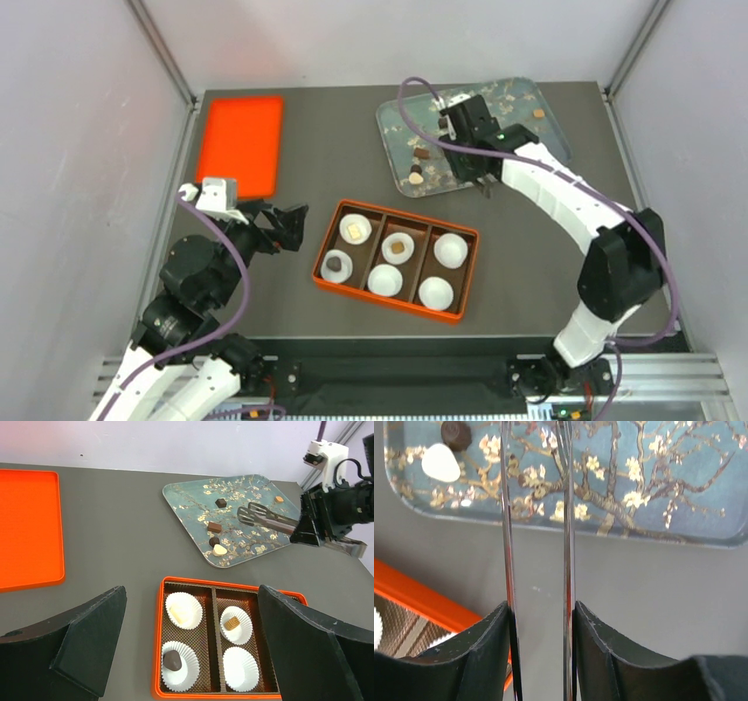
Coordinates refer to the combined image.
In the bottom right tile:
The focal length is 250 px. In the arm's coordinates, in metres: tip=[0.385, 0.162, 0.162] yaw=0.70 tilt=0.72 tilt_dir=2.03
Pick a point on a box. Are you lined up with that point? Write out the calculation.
Box: at (404, 589)
Going straight down, the gripper lands at: (518, 568)
Gap right in the image ≈ -0.112 m
Gap up in the image ≈ -0.012 m
Image right, in the arm's axes = (cos(yaw), sin(yaw)) = (cos(0.70), sin(0.70)) = (0.765, 0.644)
Image up, in the arm's axes = (-sin(yaw), cos(yaw)) = (-0.644, 0.765)
Move = gap right × image right + gap up × image up = -0.112 × (0.765, 0.644) + (-0.012) × (-0.644, 0.765) = (-0.078, -0.081) m
New position = tip + move = (0.385, 0.162) + (-0.078, -0.081) = (0.307, 0.081) m
Distance to move = √((-0.078)² + (-0.081)²) = 0.112 m
Lined up (within 0.02 m)? 0.112 ≥ 0.02, so no
